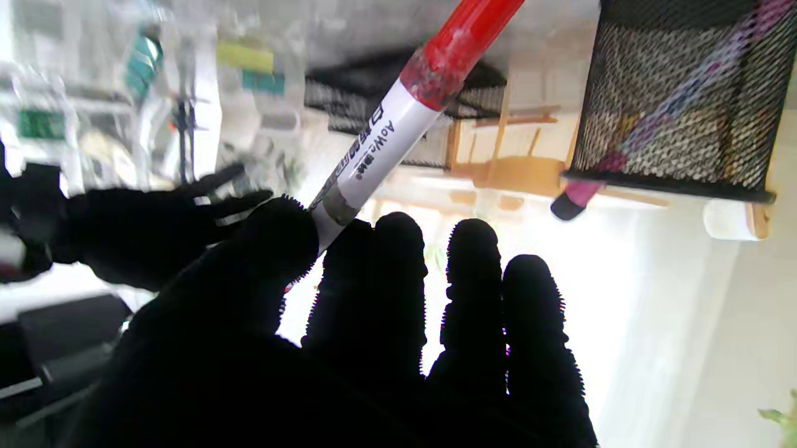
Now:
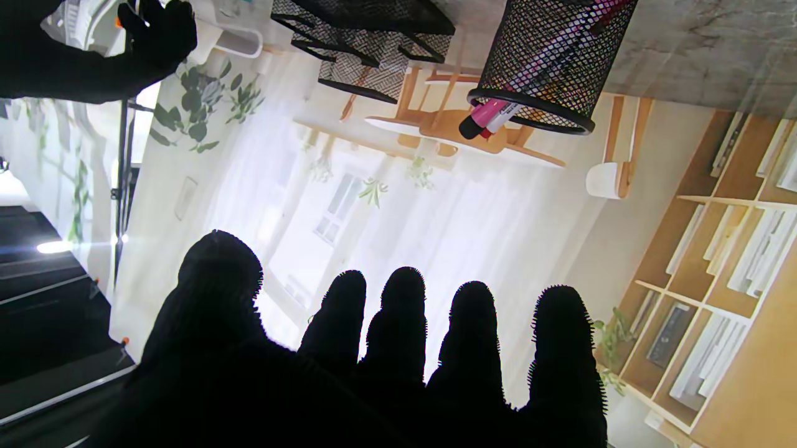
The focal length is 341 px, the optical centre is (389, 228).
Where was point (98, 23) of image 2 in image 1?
[157, 130]
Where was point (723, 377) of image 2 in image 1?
out of view
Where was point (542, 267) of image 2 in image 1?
[668, 336]
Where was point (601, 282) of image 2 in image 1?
[763, 354]
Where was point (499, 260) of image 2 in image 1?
[604, 329]
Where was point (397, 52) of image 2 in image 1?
[443, 117]
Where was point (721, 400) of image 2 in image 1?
out of view
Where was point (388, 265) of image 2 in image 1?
hidden
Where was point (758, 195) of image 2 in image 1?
out of view
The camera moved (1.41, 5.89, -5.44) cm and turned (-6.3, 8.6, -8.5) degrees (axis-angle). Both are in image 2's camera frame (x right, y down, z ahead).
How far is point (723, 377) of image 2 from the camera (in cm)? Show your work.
In image 1: out of view, so can't triangulate
Depth ≈ 35.4 cm
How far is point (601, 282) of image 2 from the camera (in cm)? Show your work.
In image 1: (763, 354)
Lens distortion: too large to triangulate
Depth ≈ 42.6 cm
